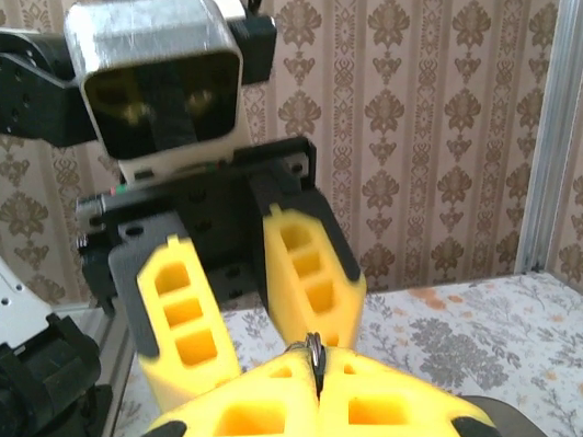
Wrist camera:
Along the camera's viewing axis, the spot at (x=185, y=414) is 7 cm out.
Looking through the camera, the spot at (x=122, y=197) is about 16 cm away.
Checking the spot at (x=193, y=29) against the spot at (x=30, y=348), the farther from the camera turns out to be the spot at (x=30, y=348).
The nearer to the camera, of the spot at (x=204, y=174) and the spot at (x=445, y=99), is the spot at (x=204, y=174).
